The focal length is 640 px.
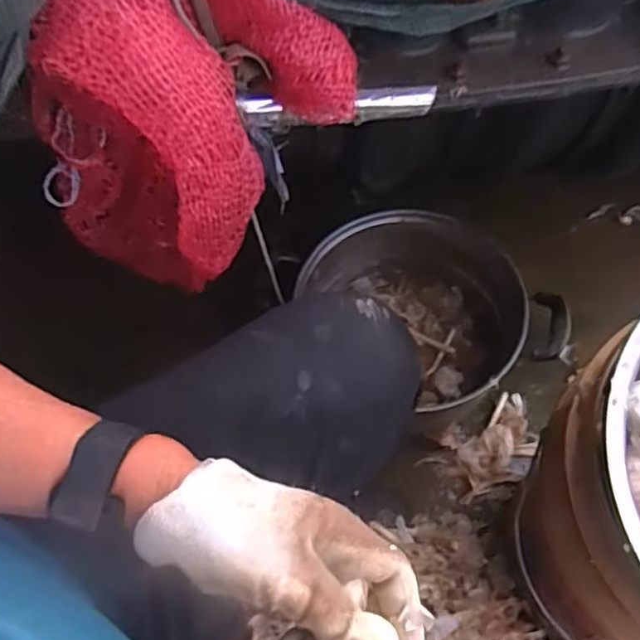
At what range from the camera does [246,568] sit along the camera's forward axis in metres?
0.287

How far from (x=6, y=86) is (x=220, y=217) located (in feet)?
0.500

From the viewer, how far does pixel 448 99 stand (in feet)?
1.662

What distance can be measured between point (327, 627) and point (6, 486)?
16.9 centimetres

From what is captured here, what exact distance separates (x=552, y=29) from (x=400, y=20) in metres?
0.135

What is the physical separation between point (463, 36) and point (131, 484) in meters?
0.415

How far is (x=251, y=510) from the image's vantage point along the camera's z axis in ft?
0.985

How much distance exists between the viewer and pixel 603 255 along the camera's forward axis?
101.2 centimetres

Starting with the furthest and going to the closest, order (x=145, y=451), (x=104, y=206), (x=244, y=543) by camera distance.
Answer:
(x=104, y=206), (x=145, y=451), (x=244, y=543)

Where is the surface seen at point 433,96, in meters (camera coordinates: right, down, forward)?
(0.088, -0.167, 0.505)

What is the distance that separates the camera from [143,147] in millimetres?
447

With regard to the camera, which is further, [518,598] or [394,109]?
[518,598]

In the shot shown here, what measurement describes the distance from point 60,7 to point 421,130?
0.381 metres

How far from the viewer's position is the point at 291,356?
0.418 metres

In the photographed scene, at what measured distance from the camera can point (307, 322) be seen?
426 mm

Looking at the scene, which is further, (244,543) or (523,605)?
(523,605)

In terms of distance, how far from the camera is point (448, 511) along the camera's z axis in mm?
800

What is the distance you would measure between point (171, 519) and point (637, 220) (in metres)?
0.951

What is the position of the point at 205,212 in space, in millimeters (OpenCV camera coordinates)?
(-78, -72, 460)

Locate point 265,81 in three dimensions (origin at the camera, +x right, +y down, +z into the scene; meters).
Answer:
(-0.038, -0.170, 0.488)

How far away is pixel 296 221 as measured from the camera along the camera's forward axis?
40.73 inches

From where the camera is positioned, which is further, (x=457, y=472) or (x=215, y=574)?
(x=457, y=472)

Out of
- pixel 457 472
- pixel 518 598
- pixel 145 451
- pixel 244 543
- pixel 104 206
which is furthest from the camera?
pixel 457 472
